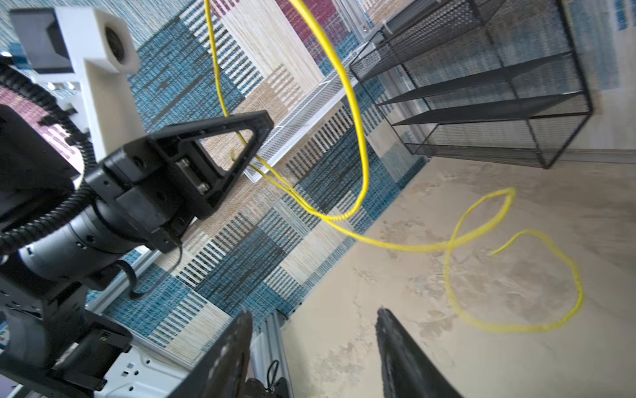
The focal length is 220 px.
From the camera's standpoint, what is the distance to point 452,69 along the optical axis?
53.6cm

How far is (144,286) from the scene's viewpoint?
0.611 m

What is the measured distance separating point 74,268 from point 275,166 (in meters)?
0.509

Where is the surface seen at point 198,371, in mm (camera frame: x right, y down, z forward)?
(-33, 46, 63)

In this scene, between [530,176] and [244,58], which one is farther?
[244,58]

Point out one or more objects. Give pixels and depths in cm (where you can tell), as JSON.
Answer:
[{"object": "counter", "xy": [482, 362], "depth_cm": 32.1}, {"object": "yellow cable", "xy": [580, 293]}]

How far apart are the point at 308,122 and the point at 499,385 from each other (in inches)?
22.03

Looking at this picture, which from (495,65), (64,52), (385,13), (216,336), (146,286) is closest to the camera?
(64,52)

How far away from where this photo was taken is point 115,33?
5.75 inches

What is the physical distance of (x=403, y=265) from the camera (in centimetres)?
52.3

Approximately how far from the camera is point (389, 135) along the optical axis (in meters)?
0.746

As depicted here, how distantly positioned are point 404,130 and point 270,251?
1.908ft

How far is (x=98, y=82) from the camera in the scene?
0.139 metres

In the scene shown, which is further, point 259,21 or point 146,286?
point 146,286

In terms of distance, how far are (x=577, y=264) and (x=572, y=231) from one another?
0.187ft

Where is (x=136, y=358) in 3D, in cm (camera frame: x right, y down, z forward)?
(-28.2, 23.9, 35.3)

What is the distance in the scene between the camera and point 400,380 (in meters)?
0.072

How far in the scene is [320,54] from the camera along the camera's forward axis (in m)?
0.633
